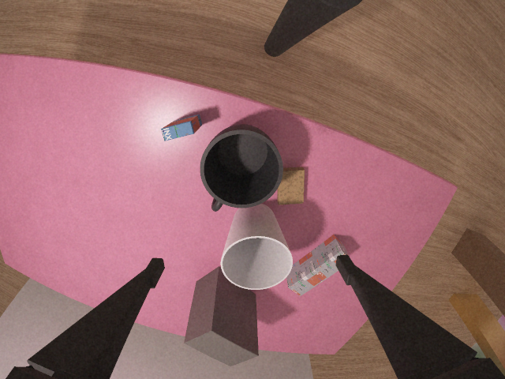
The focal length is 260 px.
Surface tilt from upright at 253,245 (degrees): 7 degrees
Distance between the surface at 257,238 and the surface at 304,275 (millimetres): 105 mm
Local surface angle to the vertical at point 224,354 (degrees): 90 degrees
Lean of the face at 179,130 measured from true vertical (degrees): 90 degrees
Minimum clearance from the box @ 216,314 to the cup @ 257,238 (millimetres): 72 mm
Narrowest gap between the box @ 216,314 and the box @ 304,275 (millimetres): 86 mm
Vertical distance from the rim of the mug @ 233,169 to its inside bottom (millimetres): 80 mm
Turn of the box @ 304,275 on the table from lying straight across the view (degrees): 44 degrees
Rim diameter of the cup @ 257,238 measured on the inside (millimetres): 89 mm
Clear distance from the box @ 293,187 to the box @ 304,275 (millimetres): 97 mm
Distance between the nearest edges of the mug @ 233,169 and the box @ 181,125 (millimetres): 22 mm
